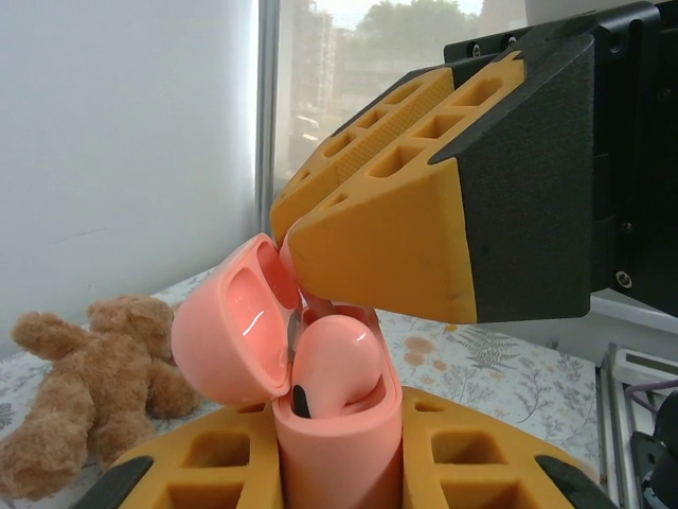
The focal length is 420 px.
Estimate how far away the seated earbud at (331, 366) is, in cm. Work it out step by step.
Actual size ≈ 1.5 cm
Edge pixels: (292, 366), (381, 366)
Size in the image = 381 - 292 = 89 px
Distance = focal length * actual size / size in the image = 420 * 1.5 / 89 = 7.1 cm
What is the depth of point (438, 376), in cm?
59.2
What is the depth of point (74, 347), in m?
0.441
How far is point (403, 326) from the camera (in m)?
0.713
